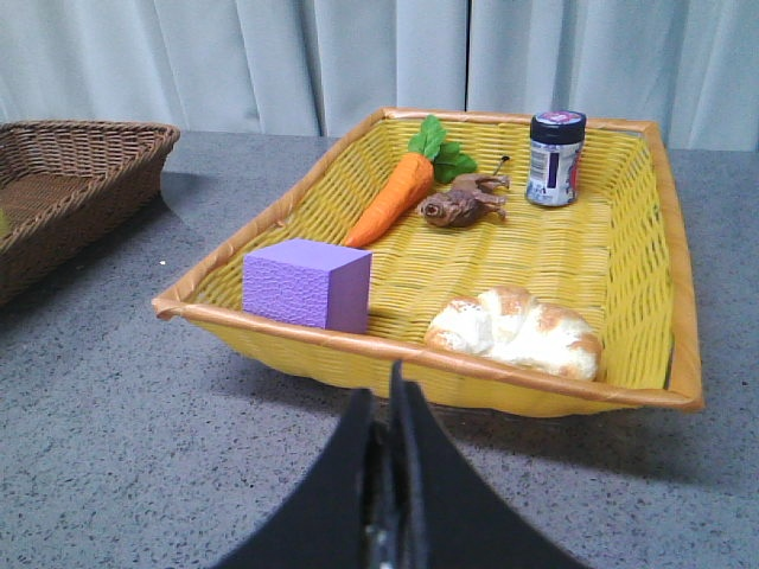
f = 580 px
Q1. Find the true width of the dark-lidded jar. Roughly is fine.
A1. Approx. 4 cm.

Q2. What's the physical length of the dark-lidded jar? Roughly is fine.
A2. Approx. 9 cm.

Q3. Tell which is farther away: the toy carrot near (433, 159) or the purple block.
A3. The toy carrot.

